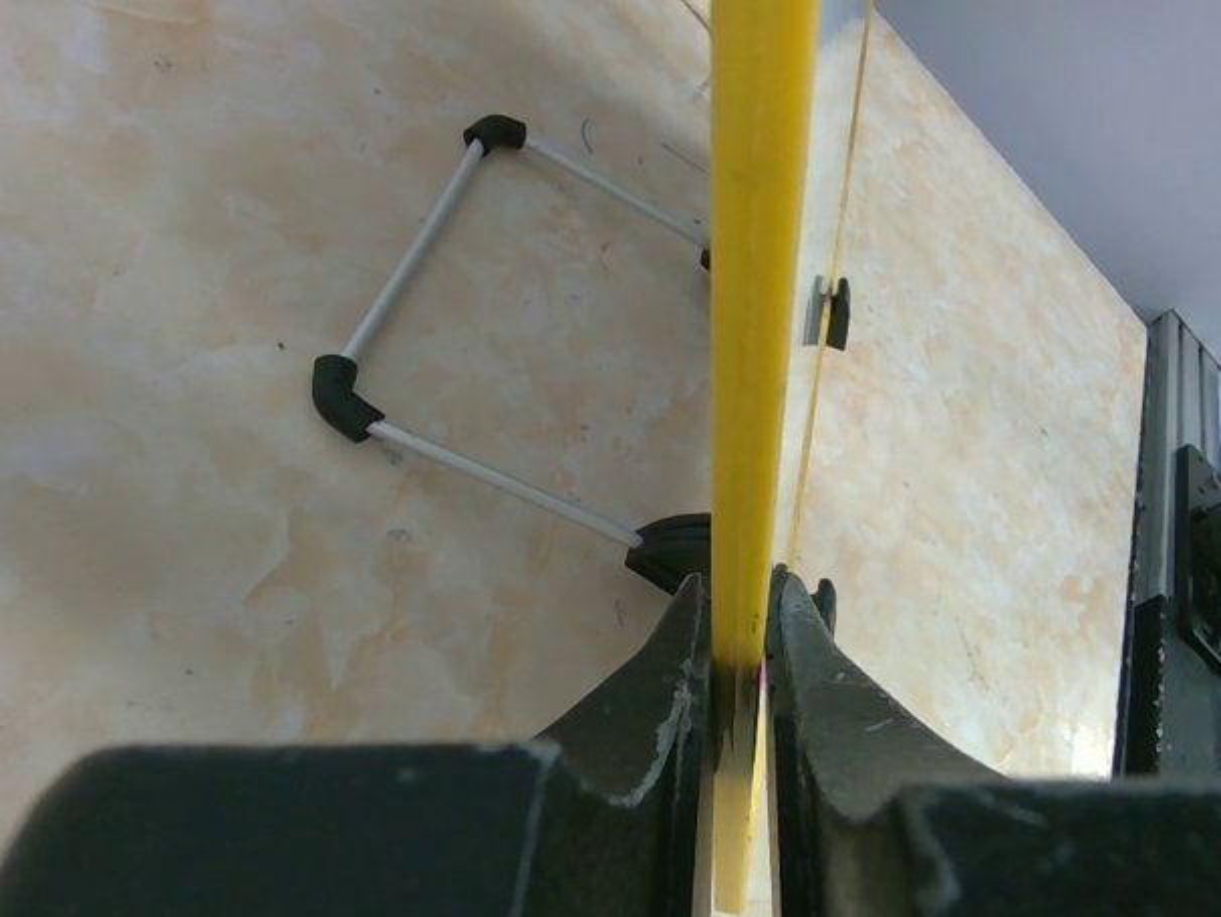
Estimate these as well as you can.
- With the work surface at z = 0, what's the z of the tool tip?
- 106 millimeters.
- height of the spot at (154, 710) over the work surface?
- 0 millimeters.
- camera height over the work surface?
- 213 millimeters.
